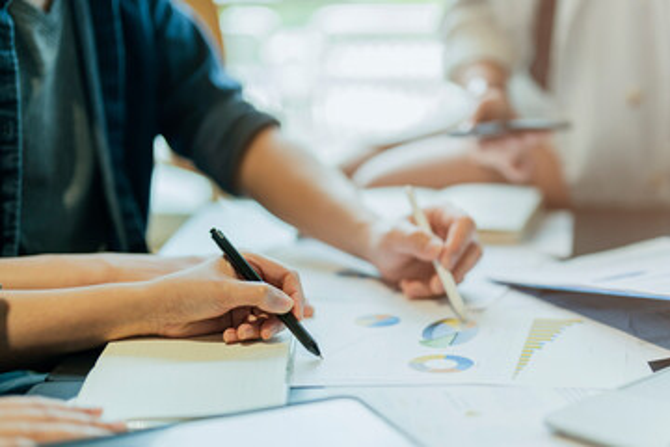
### If I'm looking through this camera, how far away is the notebook at (187, 379)? Roughly is fine. Reply in plain English.
The distance between the lens and the notebook at (187, 379) is 91 cm.

